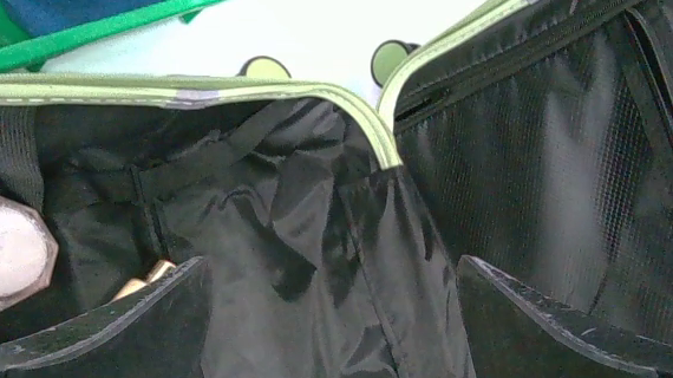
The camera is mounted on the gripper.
Query: Camera view: the spot at x=0, y=255 left or right of the gripper?
Result: Left, judging by the image.
Query: Find: distance between gripper tips and the spot at x=97, y=27.
Result: Something like 0.270 m.
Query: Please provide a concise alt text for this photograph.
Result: Robot gripper fingers above an open black fabric bag with pale green trim.
Query: How far in the gripper's pointing direction does the spot at x=0, y=255 lie beyond the fingertips?
Result: It's 0.066 m.
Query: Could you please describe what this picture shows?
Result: The picture shows the black interior of an open fabric bag with pale green edging, with dark gripper fingers at the lower edge, a pale faceted object at the left, and a white surface and green and blue items at the top.
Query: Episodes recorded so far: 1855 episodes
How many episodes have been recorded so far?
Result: A total of 1855 episodes have been recorded so far.
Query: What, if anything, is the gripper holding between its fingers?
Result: The gripper does not appear to be holding anything.
